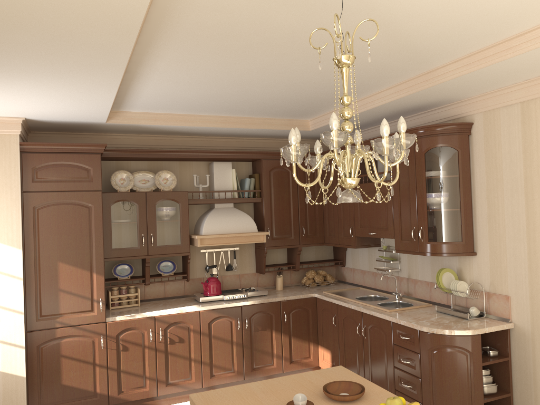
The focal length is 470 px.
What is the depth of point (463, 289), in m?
3.559
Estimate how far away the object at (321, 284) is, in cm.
522.1
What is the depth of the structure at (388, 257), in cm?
452.9
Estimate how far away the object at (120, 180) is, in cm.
443.3
